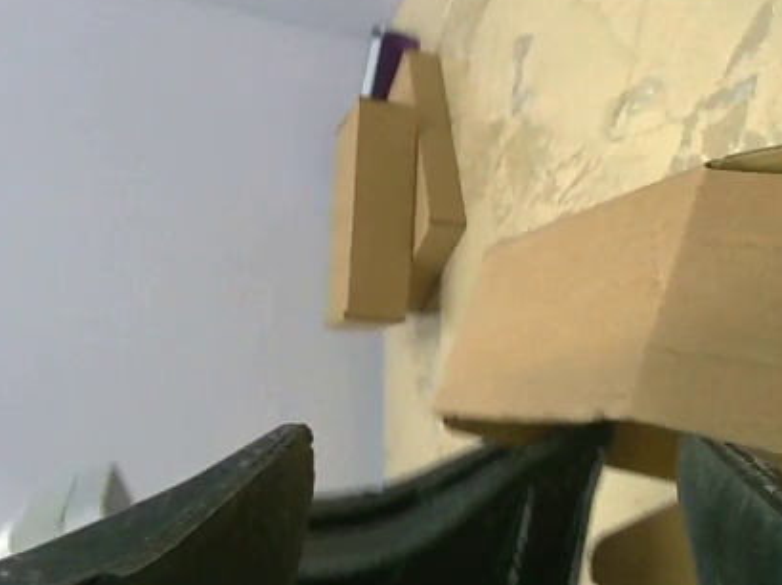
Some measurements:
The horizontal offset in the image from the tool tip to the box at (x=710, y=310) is 0.044 m right.
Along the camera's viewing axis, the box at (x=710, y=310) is 0.150 m out.
